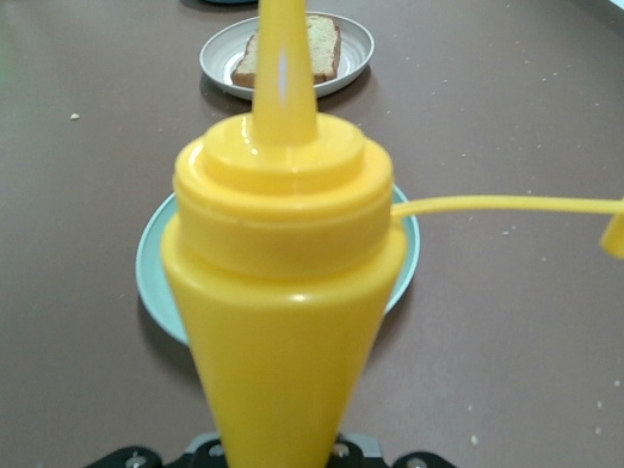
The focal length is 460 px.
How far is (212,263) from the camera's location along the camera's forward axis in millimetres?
71

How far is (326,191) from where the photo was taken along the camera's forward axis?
6.9cm

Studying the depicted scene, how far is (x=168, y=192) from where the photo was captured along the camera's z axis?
412 mm

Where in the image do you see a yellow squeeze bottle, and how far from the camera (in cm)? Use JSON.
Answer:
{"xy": [282, 320], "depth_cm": 7.0}

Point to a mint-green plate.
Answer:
(158, 284)

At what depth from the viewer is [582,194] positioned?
0.372m

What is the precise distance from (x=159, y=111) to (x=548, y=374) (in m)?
0.444

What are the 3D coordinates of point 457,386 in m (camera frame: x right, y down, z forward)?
(0.087, 0.091, 0.268)

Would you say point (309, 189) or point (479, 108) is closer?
point (309, 189)

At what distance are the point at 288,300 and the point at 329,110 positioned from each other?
0.440m

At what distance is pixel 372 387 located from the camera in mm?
273

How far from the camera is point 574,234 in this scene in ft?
1.126

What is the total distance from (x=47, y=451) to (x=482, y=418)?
0.249 m

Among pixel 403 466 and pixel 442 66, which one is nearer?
pixel 403 466

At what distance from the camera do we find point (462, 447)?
244 millimetres

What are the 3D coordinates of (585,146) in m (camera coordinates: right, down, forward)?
(0.250, -0.080, 0.415)

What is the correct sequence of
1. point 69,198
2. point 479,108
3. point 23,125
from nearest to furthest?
1. point 69,198
2. point 479,108
3. point 23,125

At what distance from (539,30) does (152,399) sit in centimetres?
60.8

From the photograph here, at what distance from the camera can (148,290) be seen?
30.5 centimetres
